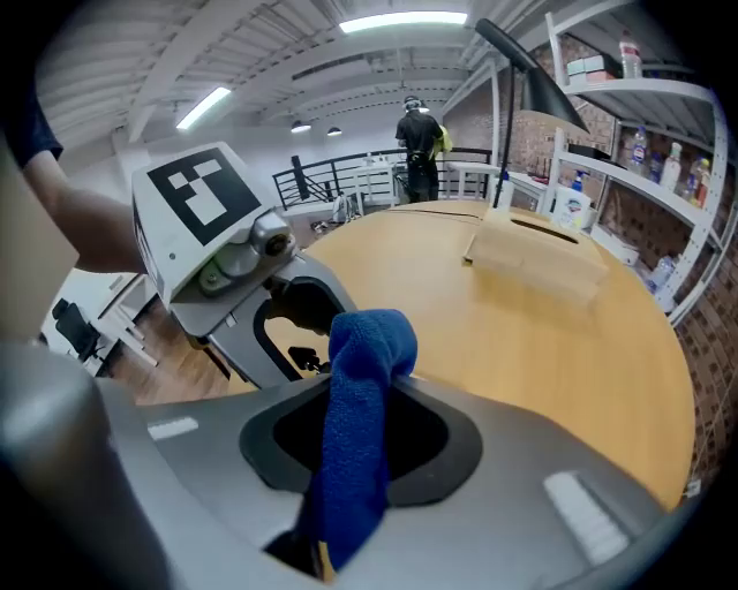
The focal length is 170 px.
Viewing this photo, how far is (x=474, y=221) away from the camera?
1.409 feet

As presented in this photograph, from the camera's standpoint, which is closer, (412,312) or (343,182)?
(412,312)

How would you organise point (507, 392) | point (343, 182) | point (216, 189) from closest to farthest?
point (216, 189) → point (507, 392) → point (343, 182)

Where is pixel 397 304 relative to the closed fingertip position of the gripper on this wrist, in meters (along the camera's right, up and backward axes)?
(0.052, 0.031, -0.149)

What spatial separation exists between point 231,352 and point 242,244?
6.6 centimetres

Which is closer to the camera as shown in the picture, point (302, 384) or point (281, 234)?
point (302, 384)

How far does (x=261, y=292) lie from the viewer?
0.11 metres

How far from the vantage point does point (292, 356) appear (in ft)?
0.50

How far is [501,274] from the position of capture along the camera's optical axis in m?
0.26

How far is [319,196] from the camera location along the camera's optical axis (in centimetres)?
333.2

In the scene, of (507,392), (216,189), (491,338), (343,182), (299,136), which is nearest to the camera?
(216,189)

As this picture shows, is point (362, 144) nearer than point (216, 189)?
No

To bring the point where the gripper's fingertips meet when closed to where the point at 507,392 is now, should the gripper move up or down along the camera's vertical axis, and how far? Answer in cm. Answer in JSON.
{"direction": "down", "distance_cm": 5.5}

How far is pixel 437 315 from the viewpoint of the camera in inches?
9.07

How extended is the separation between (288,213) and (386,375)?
3888mm

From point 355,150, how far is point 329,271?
5.04 metres

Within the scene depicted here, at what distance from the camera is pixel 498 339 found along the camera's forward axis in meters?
0.19

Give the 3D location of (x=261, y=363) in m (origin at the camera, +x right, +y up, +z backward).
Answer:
(-0.062, -0.043, -0.089)

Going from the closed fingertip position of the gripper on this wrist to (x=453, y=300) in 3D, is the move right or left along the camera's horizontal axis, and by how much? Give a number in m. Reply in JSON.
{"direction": "right", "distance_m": 0.136}

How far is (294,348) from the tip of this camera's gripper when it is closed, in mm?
78

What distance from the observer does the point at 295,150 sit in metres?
3.72

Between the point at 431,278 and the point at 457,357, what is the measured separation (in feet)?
0.47

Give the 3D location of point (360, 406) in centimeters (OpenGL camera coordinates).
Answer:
(-0.3, -5.3, -7.0)

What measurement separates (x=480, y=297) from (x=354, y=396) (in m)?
0.25

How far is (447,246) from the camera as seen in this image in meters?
0.35

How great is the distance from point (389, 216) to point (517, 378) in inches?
20.42

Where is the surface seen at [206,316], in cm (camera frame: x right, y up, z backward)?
(-9.3, -1.5, -8.0)
